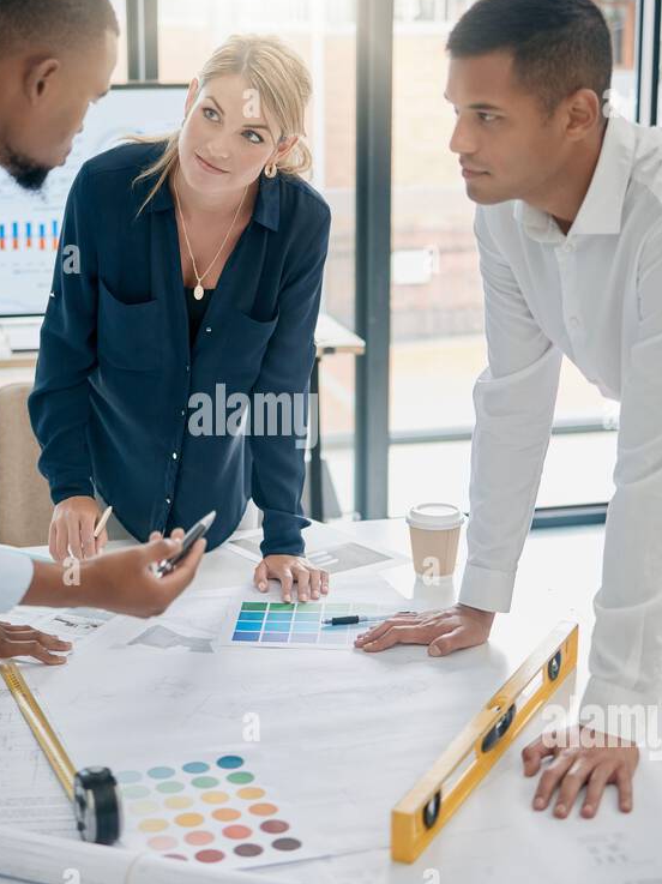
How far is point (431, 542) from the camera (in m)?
2.023
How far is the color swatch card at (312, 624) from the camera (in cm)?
179.5
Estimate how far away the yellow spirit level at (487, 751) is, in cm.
140.1
